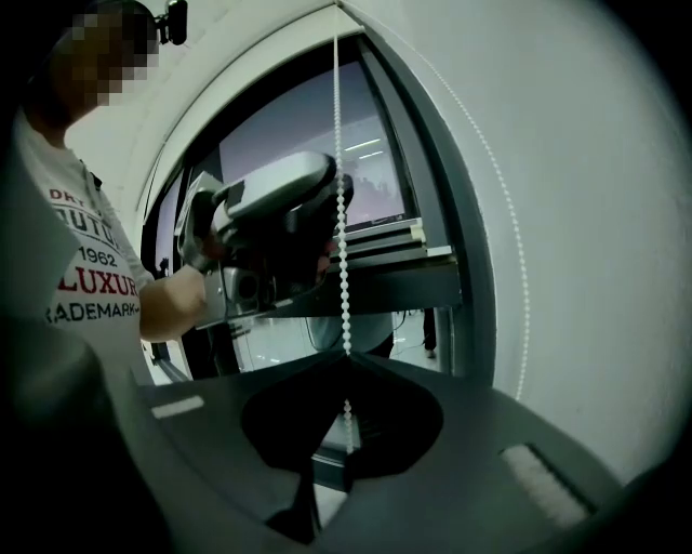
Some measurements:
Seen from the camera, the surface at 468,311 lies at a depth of 18.5 cm.
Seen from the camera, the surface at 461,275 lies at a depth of 20.1 cm.
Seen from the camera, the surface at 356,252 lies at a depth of 24.6 cm.
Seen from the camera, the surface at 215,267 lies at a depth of 11.9 cm.
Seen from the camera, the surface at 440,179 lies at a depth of 19.2 cm.
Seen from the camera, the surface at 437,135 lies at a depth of 17.2 cm.
